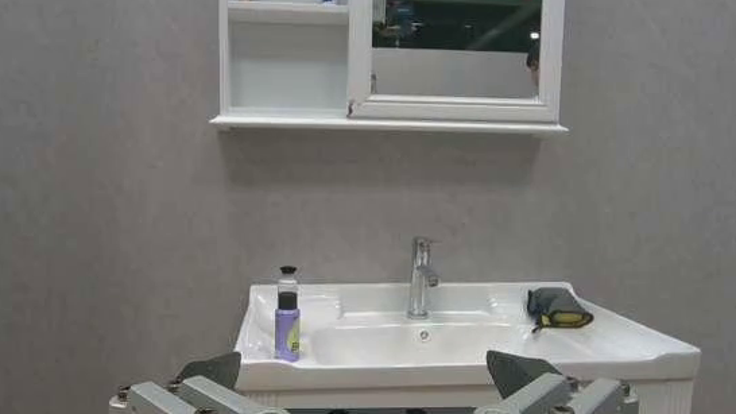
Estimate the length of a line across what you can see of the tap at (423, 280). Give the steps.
True span ≈ 19.3 cm
Edges: (421, 318), (427, 239)
Span in pixels = √((427 − 421)² + (318 − 239)²) = 79 px
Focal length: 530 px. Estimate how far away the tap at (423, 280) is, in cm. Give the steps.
Distance = focal length × true span ÷ span in pixels = 530 × 19.3 ÷ 79 = 129.5 cm
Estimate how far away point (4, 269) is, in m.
1.250
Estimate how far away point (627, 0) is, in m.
1.271
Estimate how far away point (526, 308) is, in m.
1.288
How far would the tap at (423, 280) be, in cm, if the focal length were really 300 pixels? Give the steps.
Distance = focal length × true span ÷ span in pixels = 300 × 19.3 ÷ 79 = 73.3 cm
